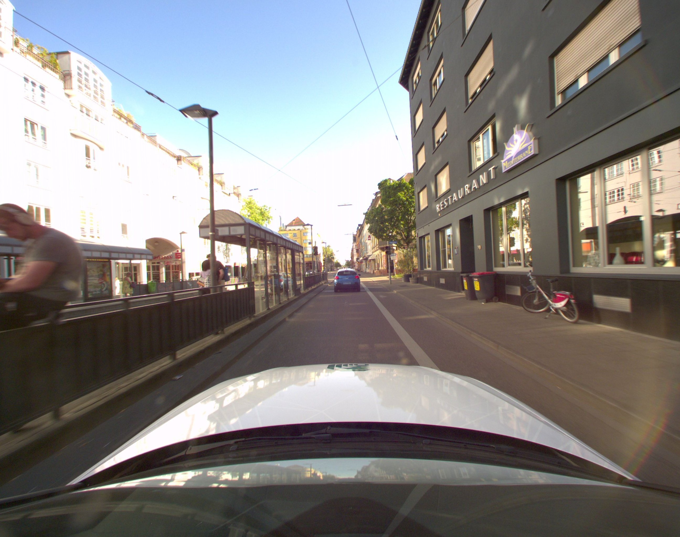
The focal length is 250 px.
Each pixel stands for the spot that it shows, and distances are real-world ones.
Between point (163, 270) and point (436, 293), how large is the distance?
1326 inches

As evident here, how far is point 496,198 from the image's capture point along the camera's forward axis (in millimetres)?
8784

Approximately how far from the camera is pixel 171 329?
3.60 m

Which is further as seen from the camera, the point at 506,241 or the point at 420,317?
the point at 506,241

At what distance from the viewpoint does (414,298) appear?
11112 mm

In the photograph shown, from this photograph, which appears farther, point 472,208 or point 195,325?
point 472,208

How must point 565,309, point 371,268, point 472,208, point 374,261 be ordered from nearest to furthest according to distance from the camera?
1. point 565,309
2. point 472,208
3. point 374,261
4. point 371,268

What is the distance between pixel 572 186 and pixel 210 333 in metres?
8.96

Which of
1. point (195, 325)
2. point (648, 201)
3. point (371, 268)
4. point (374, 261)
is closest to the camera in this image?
point (195, 325)

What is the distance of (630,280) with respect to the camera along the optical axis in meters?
4.68

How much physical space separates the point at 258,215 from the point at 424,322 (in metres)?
45.8

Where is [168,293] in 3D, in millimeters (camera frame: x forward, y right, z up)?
(3557, -2469, -362)

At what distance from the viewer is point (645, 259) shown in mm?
4720

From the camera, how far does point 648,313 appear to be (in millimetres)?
4456

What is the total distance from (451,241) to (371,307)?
6458 millimetres

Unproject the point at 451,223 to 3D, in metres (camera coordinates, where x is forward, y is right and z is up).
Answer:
(12.59, 5.28, 2.14)

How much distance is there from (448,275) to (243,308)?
1052cm

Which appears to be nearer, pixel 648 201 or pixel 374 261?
pixel 648 201

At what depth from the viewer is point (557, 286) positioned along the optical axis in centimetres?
586

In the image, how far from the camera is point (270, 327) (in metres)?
6.35

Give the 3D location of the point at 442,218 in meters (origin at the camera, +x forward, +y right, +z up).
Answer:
(13.68, 5.26, 2.61)

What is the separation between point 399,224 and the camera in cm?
3243

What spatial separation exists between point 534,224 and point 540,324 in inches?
118
